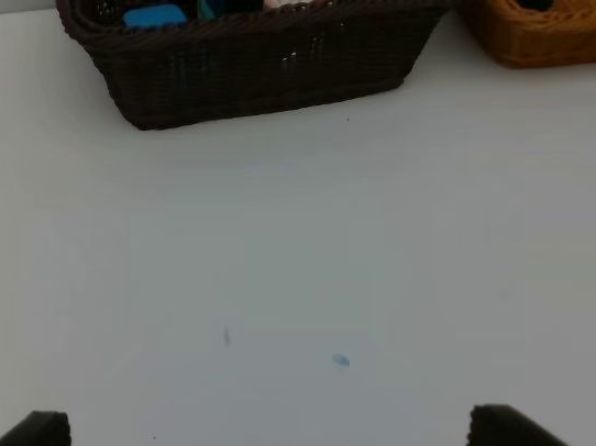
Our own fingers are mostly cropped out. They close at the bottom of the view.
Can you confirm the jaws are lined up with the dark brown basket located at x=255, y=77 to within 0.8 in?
Yes.
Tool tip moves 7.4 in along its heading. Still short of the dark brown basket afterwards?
Yes.
